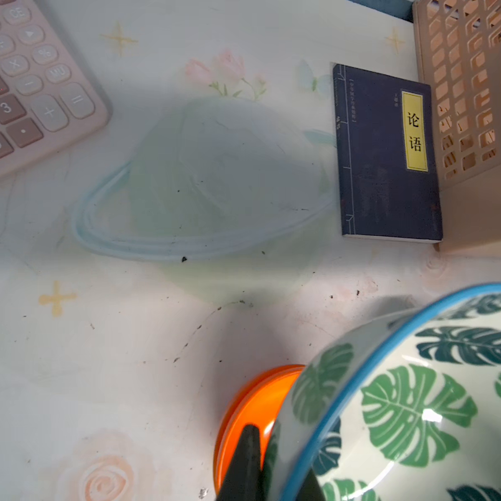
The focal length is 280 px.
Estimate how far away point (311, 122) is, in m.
0.301
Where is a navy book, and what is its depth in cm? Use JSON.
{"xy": [383, 107], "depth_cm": 32.6}
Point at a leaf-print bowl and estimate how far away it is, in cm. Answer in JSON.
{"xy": [444, 404], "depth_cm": 13.9}
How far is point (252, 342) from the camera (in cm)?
25.3
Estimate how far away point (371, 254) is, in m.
0.309
